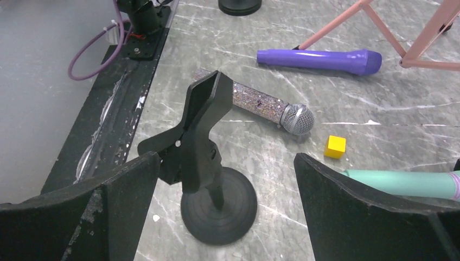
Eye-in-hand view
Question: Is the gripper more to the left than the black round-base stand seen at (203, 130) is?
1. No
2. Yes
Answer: 1

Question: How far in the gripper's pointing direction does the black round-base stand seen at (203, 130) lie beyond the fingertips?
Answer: 2.0 cm

